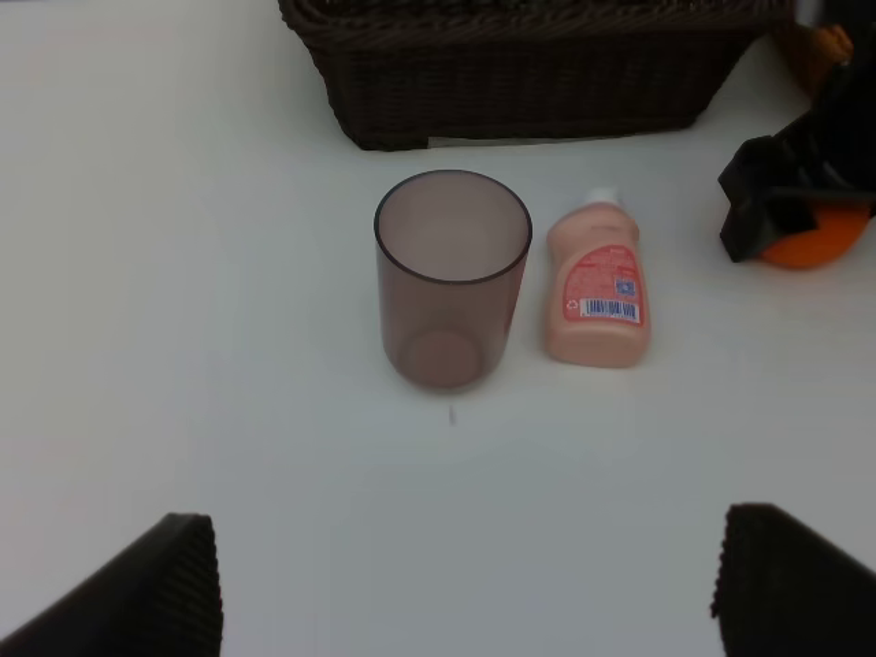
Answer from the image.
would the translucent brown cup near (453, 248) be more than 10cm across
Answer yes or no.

no

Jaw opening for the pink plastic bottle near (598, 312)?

The estimated width of the pink plastic bottle near (598, 312) is 4.7cm.

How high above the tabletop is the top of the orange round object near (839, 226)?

The top of the orange round object near (839, 226) is 4.8cm above the tabletop.

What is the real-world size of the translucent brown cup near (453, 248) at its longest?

Taking its longest dimension, the translucent brown cup near (453, 248) measures about 10.6cm.

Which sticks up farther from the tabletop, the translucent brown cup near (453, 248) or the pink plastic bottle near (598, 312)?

The one that's taller is the translucent brown cup.

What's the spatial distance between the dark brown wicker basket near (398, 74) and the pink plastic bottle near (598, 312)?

The distance of the dark brown wicker basket near (398, 74) from the pink plastic bottle near (598, 312) is about 17.8cm.

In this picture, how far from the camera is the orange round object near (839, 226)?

The camera is separated from the orange round object near (839, 226) by 44.9cm.

